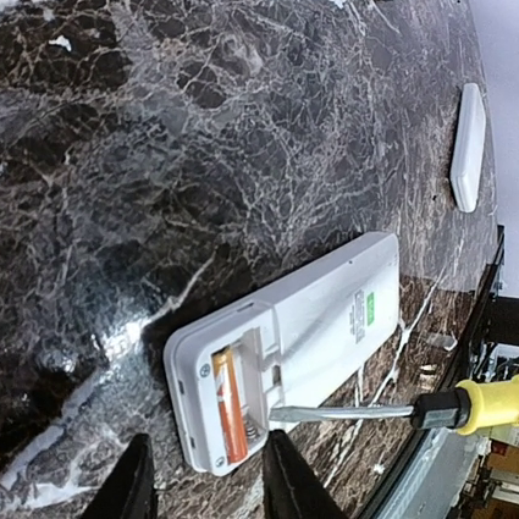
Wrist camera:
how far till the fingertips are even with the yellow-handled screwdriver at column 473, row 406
About 0.013 metres.

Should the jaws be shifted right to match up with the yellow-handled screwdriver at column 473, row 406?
Yes.

